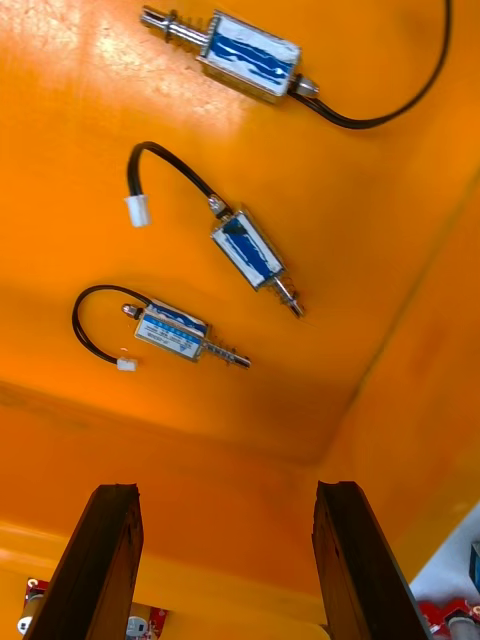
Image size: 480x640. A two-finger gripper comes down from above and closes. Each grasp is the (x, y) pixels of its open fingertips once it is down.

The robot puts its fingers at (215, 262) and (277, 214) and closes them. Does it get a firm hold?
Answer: Yes

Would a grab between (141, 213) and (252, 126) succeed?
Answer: No

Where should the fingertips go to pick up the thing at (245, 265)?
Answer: [[204, 262], [280, 203]]

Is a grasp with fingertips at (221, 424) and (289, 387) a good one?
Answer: No

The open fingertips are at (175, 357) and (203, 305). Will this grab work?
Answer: Yes

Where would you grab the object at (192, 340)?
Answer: [[174, 363], [208, 299]]

